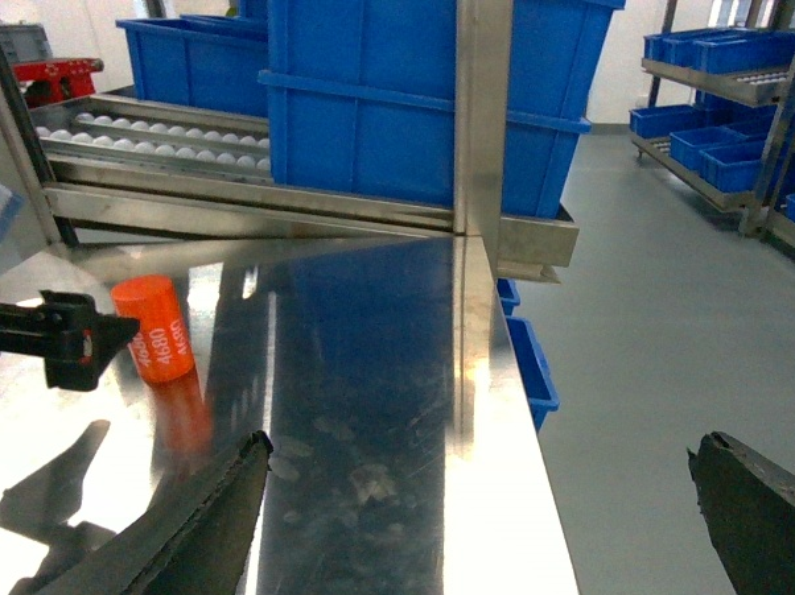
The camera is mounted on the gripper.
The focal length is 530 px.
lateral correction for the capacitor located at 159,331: Left.
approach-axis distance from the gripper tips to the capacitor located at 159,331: 29.9 cm.
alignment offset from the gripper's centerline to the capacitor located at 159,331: 23.9 cm left and 15.3 cm down.
